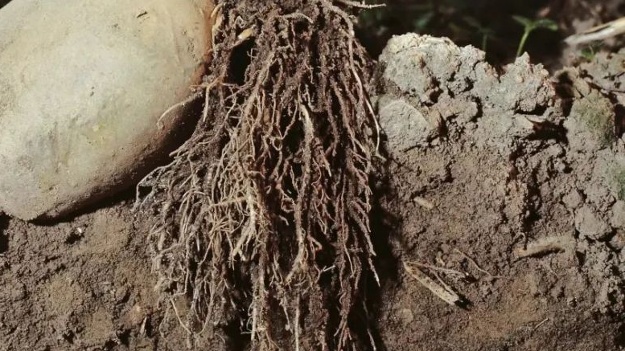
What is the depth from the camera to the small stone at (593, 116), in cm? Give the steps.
Opposite edges: (593, 90), (593, 151)
Physical size across the line of sight ≈ 1.9 cm
Apparent size = 151 - 90 = 61 px
Focal length ≈ 1570 px
Distance = focal length × physical size / apparent size = 1570 × 1.9 / 61 = 48.9 cm
